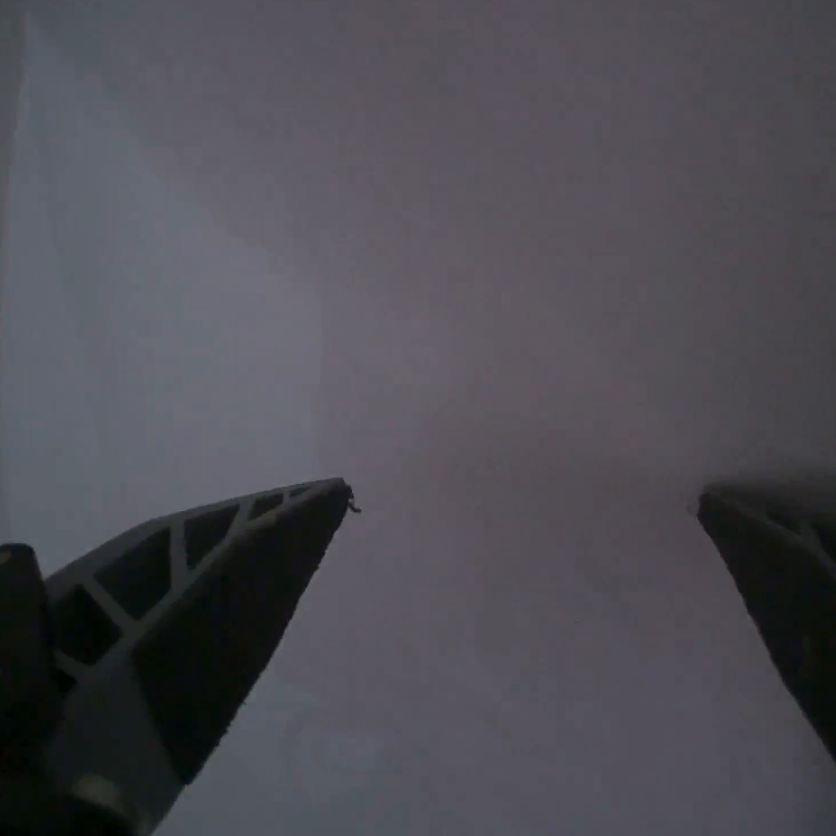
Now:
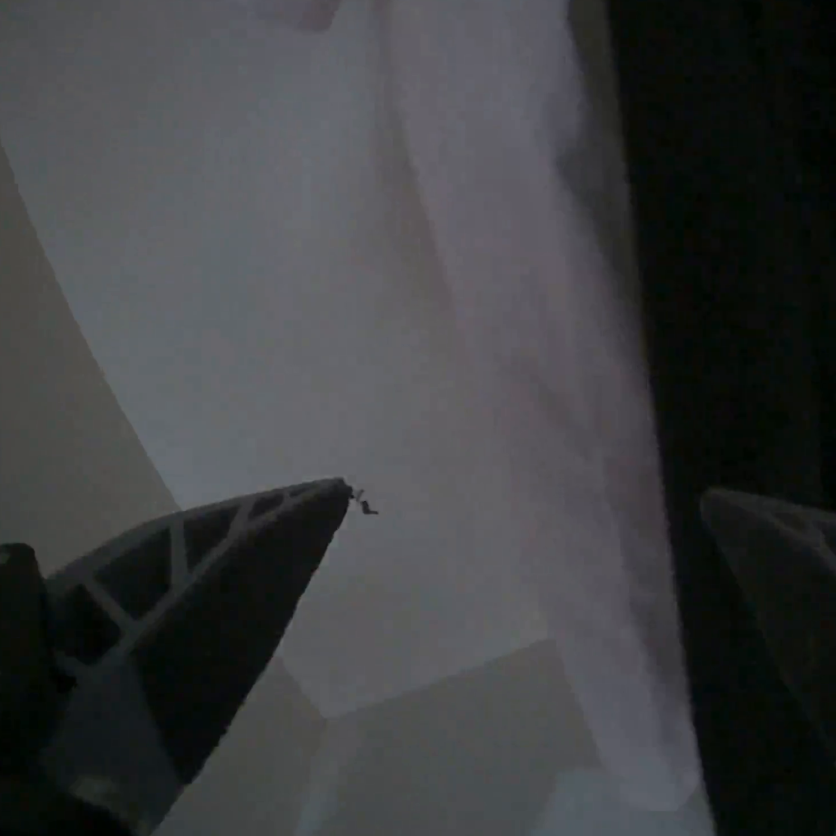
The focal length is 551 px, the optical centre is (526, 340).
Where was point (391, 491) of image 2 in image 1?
hidden
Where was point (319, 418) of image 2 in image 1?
hidden
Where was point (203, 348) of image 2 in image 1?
out of view
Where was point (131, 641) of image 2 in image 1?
on the gripper
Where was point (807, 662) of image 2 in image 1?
on the gripper
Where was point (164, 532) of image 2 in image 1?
on the gripper
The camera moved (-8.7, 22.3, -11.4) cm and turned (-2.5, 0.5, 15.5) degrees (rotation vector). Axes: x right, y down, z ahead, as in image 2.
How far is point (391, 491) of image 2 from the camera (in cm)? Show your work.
Match in image 1: hidden, so can't triangulate
Estimated depth ≈ 54.0 cm
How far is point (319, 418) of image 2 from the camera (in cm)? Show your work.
Match in image 1: hidden, so can't triangulate
Estimated depth ≈ 51.7 cm
